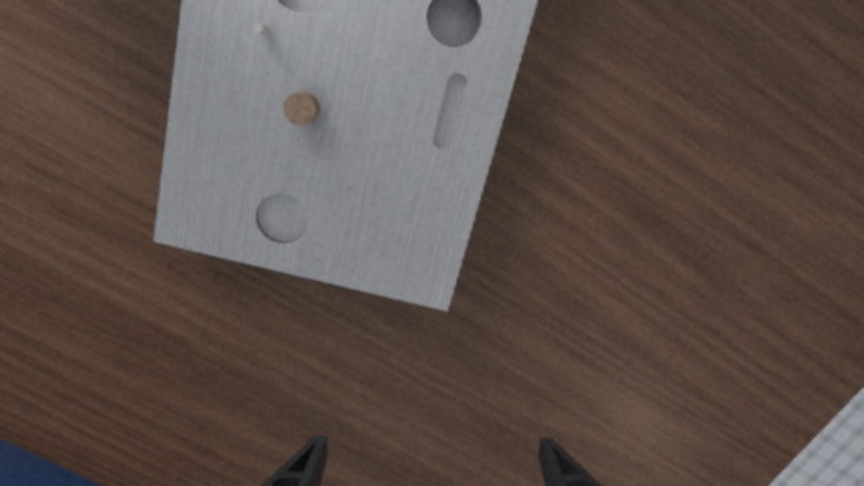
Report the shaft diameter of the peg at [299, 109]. Roughly 0.015 m
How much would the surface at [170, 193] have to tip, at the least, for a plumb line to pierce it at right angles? Roughly 0°
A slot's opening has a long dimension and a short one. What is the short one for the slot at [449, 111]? Roughly 0.010 m
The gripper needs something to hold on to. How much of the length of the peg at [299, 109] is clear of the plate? Roughly 0.012 m
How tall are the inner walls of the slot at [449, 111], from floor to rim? Roughly 0.004 m
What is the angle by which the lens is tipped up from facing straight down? Roughly 17°
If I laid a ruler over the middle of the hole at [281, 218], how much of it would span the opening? Roughly 0.026 m
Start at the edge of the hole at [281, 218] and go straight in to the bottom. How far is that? Roughly 0.004 m
